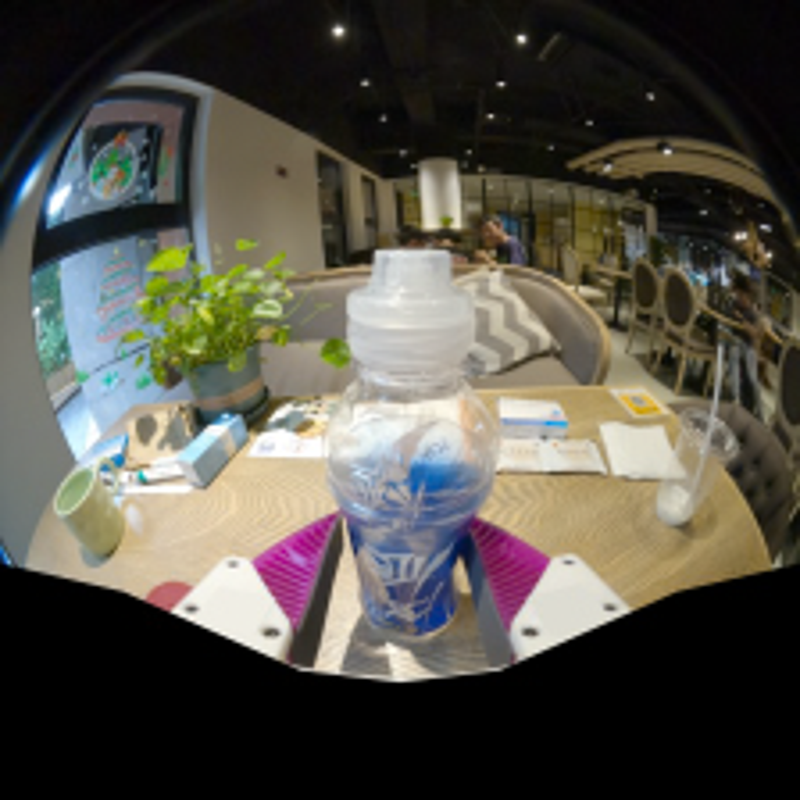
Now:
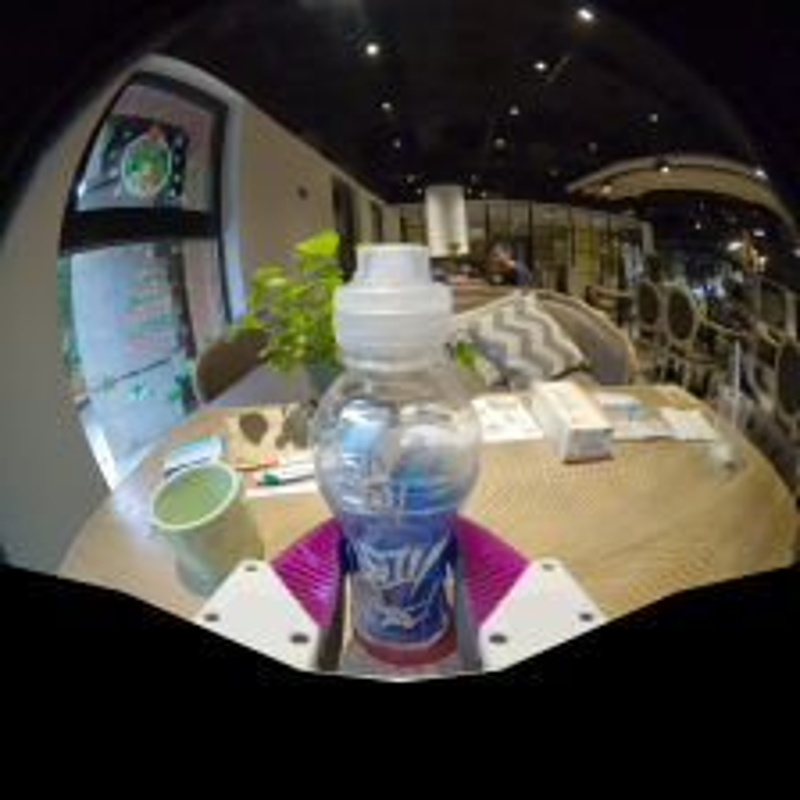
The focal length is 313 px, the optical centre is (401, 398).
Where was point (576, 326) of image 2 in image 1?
[549, 307]
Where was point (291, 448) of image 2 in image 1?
[167, 449]
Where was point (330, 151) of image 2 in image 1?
[315, 129]
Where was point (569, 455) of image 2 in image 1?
hidden
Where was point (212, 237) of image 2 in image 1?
[182, 225]
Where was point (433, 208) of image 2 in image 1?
[427, 183]
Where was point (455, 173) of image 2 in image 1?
[448, 147]
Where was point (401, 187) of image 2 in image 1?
[395, 161]
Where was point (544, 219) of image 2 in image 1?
[545, 195]
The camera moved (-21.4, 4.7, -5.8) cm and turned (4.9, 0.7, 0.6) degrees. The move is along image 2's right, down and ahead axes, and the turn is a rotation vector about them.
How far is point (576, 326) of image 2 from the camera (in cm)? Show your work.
Same point in image 1: (549, 307)
Lens distortion: too large to triangulate
Depth by eye ≈ 124.6 cm
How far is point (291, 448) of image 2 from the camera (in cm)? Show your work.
Same point in image 1: (167, 449)
Lens distortion: too large to triangulate
Depth by eye ≈ 43.1 cm
